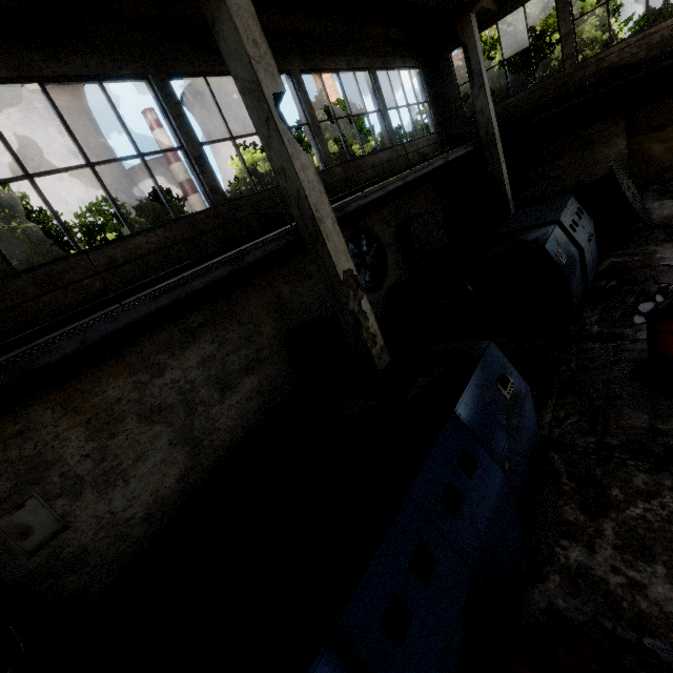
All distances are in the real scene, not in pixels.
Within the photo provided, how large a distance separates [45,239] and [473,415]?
1626 cm

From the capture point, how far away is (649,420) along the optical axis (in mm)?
4531

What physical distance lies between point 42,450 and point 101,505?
133 centimetres

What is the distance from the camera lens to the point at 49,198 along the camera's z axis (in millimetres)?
58688

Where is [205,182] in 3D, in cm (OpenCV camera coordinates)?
(-281, -330, 721)

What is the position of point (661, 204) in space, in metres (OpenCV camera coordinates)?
(10.50, -4.26, 10.86)

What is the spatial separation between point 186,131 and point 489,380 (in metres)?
7.45

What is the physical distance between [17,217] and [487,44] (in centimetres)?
2914

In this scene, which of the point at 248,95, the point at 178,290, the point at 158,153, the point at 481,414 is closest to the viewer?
the point at 481,414

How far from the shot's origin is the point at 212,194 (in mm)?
7328

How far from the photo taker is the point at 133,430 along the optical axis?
6059mm

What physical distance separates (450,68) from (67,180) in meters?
70.7

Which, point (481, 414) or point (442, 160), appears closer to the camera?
point (481, 414)

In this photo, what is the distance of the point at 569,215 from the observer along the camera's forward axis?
8.10m

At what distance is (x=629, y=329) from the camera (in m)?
6.25

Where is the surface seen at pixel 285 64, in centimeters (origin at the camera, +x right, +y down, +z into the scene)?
(-135, -721, 893)

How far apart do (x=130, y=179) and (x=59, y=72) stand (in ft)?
260

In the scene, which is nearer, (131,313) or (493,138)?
(131,313)

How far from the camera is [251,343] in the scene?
7879 mm

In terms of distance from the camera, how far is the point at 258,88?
4.77 m

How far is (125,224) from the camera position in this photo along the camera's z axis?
616 cm

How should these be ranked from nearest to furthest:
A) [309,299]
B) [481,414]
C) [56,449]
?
1. [481,414]
2. [56,449]
3. [309,299]
